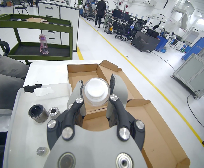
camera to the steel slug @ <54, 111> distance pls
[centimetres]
31.4 cm
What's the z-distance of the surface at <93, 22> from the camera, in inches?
202.8 in
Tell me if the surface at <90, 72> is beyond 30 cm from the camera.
yes
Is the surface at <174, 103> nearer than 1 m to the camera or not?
no
